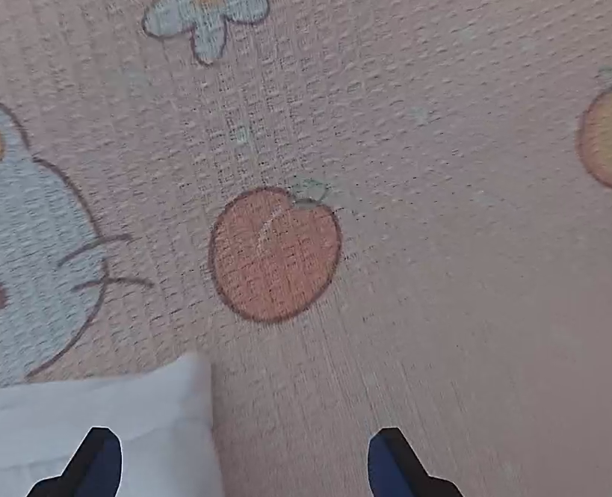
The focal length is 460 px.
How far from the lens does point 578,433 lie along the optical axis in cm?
19.9

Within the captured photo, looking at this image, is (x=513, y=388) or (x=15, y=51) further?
(x=513, y=388)

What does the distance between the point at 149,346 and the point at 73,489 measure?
145 millimetres

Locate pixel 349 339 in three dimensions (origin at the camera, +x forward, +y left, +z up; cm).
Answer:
(23.3, -2.3, -4.6)

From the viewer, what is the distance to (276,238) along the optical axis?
0.761 feet

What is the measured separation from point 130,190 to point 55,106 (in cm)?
5.3

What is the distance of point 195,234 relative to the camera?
21.8 centimetres

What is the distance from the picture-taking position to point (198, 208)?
0.215 meters

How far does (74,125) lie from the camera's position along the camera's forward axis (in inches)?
7.07

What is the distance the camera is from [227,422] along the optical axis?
0.208 metres

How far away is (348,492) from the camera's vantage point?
19.3cm

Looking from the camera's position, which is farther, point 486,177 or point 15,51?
point 486,177

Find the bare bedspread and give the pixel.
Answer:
(398, 93)

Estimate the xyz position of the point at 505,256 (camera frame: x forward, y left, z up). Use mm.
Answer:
(250, -116, -2)

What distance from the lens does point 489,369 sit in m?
0.222

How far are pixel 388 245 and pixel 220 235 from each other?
8.9cm

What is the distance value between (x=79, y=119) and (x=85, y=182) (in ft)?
0.098
